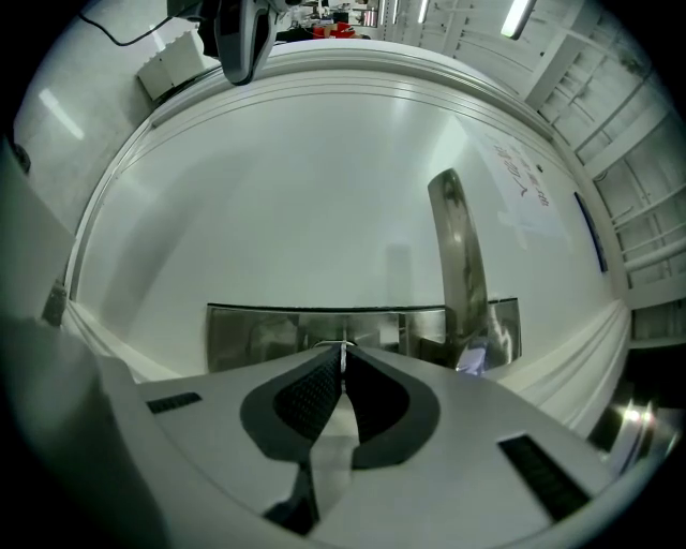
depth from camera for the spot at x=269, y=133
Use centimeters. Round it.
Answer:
21 centimeters
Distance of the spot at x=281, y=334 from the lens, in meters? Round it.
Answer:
0.13 meters
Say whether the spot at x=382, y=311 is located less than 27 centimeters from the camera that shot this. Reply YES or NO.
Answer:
YES
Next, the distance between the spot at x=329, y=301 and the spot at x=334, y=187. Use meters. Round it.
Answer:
0.13 meters
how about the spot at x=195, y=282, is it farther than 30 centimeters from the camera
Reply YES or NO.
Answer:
NO
